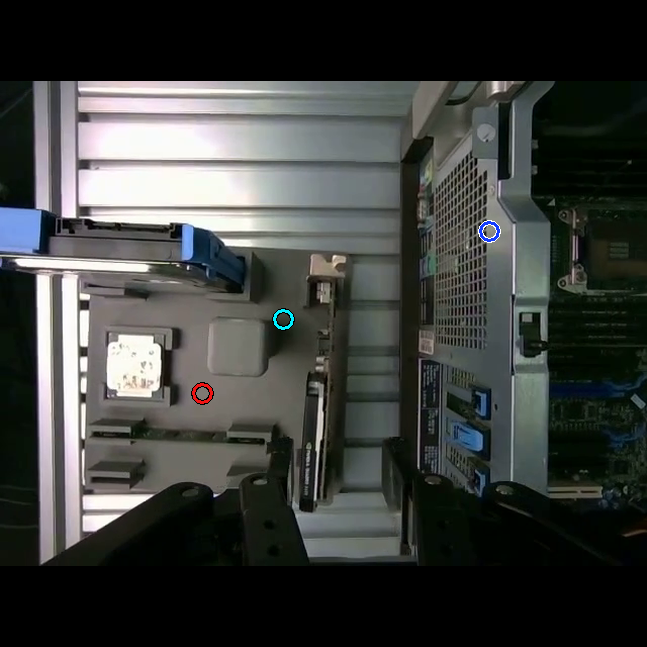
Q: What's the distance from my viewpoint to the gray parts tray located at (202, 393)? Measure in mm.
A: 335 millimetres.
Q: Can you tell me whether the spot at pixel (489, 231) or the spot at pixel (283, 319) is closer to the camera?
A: The spot at pixel (489, 231).
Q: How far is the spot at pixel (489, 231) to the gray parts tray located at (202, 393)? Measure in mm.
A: 252 millimetres.
